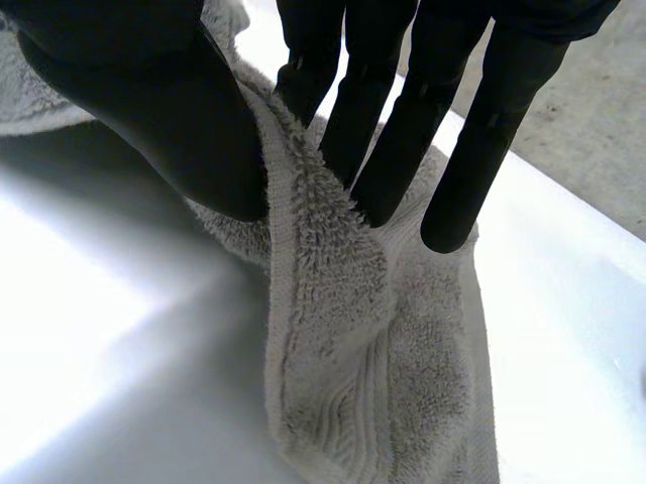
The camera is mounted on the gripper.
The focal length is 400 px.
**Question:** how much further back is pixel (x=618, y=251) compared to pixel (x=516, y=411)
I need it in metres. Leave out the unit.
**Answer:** 0.244

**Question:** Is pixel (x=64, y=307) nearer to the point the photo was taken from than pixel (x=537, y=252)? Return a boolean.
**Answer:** true

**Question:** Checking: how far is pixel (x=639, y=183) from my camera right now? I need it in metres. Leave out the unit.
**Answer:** 0.524

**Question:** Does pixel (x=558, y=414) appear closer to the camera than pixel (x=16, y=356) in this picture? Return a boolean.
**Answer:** false

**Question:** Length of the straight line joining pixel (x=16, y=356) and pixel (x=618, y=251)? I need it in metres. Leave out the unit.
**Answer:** 0.550

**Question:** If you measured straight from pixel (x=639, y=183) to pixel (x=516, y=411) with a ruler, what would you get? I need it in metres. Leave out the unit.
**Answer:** 0.479

